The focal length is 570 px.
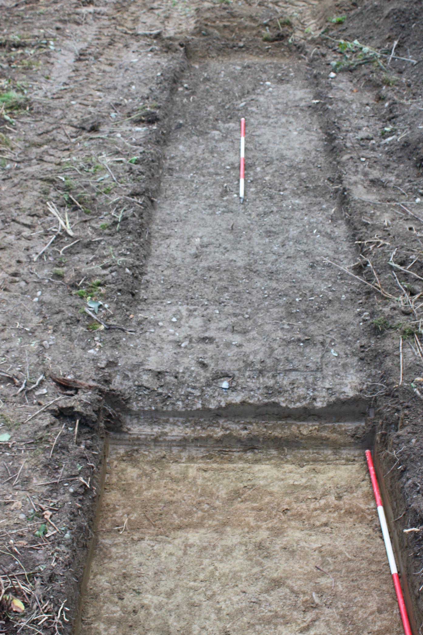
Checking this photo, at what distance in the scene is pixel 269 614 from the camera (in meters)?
2.61

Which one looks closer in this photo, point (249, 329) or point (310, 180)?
point (249, 329)

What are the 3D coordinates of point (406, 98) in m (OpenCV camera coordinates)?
(1.81, -2.04, 5.19)

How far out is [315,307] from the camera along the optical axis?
145 inches

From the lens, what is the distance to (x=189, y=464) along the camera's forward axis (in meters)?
3.19

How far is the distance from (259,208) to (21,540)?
288cm

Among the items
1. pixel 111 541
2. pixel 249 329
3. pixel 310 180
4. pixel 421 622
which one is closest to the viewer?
pixel 421 622

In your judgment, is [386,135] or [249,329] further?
[386,135]

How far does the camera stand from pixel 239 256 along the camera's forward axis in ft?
13.3

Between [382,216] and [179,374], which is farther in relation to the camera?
[382,216]

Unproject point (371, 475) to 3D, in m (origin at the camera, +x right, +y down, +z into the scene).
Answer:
(0.86, 0.84, 3.06)

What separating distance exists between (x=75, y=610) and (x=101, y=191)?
289 centimetres

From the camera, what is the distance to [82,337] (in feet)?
11.4

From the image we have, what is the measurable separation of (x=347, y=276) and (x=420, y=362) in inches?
35.2

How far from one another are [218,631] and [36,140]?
3.94 m

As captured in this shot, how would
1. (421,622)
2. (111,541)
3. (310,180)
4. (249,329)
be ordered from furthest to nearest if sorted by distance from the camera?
(310,180), (249,329), (111,541), (421,622)

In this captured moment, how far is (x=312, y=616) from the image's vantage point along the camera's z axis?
260 cm

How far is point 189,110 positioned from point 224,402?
3.40 meters

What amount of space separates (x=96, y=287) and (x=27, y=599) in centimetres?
188

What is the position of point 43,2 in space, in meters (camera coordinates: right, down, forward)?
(-2.02, -3.80, 6.92)

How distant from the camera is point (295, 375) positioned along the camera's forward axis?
3325 mm

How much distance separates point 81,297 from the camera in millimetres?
3685

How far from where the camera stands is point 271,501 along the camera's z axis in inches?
118
